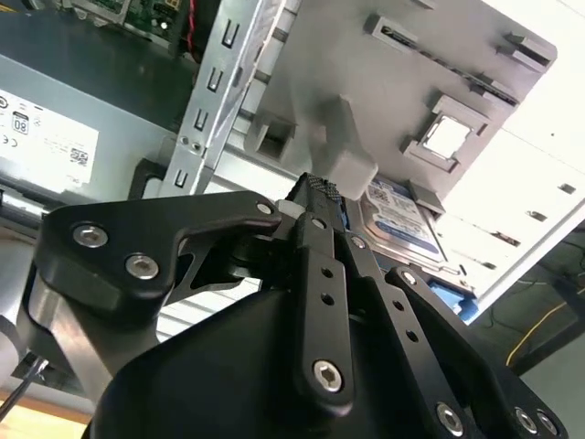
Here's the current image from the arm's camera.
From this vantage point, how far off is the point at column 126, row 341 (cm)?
6.8 centimeters
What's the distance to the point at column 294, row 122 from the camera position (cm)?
35.1 centimeters
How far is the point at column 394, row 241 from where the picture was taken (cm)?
26.6 centimeters
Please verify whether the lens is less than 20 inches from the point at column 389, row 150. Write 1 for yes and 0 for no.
1
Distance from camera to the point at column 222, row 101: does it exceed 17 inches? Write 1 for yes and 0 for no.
0
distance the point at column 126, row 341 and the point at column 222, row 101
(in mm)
136 millimeters
